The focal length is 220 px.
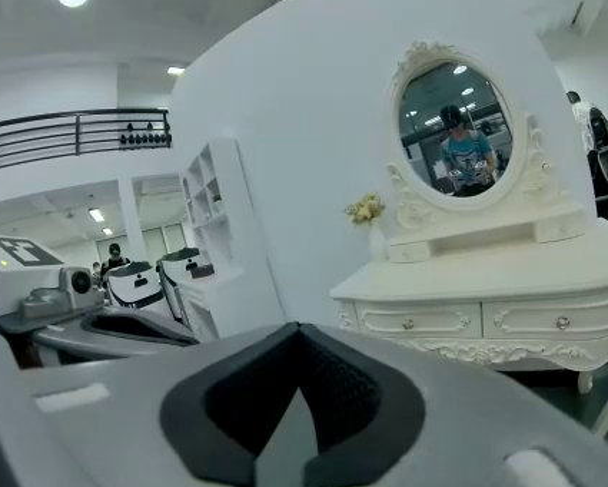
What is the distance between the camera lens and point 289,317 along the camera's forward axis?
1.69 m

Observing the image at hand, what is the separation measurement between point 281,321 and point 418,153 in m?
1.56

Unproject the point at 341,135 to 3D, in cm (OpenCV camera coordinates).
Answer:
(18.2, -51.7, 95.5)

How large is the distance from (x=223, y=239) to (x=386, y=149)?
69.49 inches

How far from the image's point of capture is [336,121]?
0.95 m

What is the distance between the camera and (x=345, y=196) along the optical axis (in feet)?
3.42

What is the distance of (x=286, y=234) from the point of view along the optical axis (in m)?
1.45

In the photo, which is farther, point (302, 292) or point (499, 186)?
point (302, 292)

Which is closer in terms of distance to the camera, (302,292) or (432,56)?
(432,56)

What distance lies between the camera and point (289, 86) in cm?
108.1

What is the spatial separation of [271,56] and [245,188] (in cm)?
99.7

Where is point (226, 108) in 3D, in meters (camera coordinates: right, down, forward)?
(-0.674, -1.158, 1.595)

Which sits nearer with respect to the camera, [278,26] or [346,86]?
[346,86]

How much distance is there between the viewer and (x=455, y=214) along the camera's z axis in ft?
2.29

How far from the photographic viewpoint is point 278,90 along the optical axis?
1.16m

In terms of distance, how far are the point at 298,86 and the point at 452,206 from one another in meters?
1.01

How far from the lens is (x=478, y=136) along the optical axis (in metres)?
0.58

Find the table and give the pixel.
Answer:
(501, 291)
